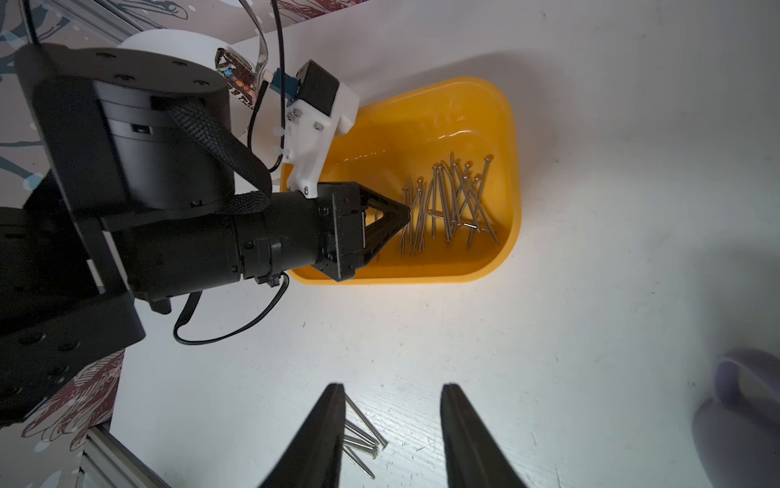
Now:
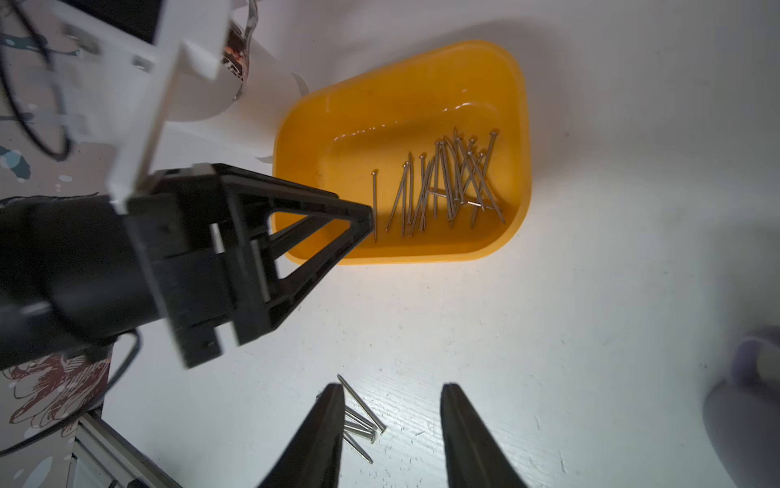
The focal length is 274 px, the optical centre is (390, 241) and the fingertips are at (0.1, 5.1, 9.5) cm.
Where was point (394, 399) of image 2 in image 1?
[395, 415]
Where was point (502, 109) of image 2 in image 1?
[494, 137]
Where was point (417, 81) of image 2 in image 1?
[415, 112]
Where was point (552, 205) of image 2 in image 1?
[544, 228]
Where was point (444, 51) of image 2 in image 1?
[439, 87]
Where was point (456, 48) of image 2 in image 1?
[450, 84]
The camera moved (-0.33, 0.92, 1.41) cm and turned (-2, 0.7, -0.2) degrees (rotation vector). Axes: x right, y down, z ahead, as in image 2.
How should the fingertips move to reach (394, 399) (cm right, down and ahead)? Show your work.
In image 1: (395, 415)
Lens distortion: small
With the camera's turn undone = (395, 415) rotated by (2, -0.7, 0.2) degrees = (391, 402)
Shift in x = 391 − 394 = -3 px, too small to triangulate
Depth by eye ≈ 28.3 cm
Right of the camera ≈ 0.4 cm
Down from the camera ≈ 15.3 cm
From the fingertips = (right, down, depth) − fingertips = (0.4, 15.3, 28.3) − (0.1, 5.1, 9.5) = (0.3, 10.2, 18.8) cm
Is that point where the fingertips would close? no
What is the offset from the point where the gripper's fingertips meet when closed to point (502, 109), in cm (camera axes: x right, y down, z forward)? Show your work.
In image 1: (494, 137)
Lens distortion: small, but non-square pixels can throw off triangulation
Depth by eye ≈ 25.5 cm
Right of the camera ≈ 10.5 cm
Down from the camera ≈ -11.4 cm
From the fingertips = (right, down, depth) − fingertips = (10.5, -11.4, 25.5) − (0.1, 5.1, 9.5) = (10.4, -16.5, 16.0) cm
Is that point where the fingertips would close? no
